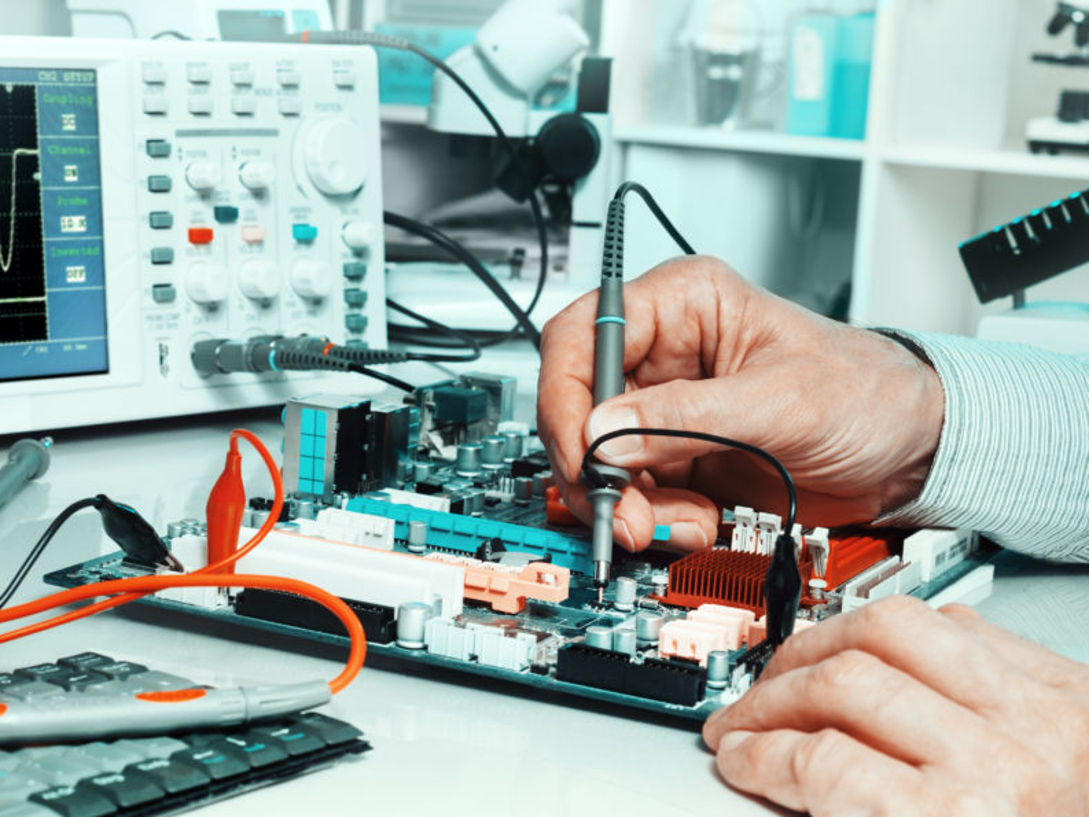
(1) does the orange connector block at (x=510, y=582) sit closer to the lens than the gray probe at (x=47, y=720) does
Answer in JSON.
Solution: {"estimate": false}
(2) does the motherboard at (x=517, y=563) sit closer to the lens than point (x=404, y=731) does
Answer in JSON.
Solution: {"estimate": false}
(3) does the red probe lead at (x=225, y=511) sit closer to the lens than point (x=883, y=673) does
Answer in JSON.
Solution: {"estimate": false}
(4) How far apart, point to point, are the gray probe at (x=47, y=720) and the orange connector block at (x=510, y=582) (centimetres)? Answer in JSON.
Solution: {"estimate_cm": 17.0}
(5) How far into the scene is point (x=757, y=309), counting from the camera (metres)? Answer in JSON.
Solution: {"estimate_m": 0.875}
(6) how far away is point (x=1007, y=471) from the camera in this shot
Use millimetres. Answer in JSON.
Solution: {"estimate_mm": 866}
